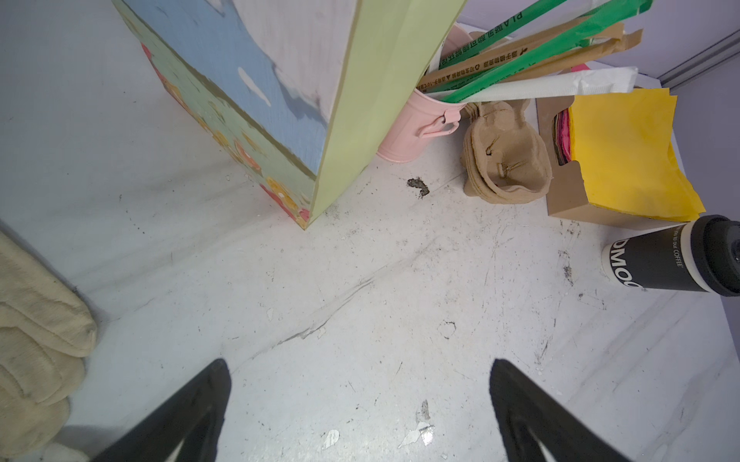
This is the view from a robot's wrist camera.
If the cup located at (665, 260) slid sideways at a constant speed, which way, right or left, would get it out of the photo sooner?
right
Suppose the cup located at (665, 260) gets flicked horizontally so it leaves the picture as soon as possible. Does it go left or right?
right
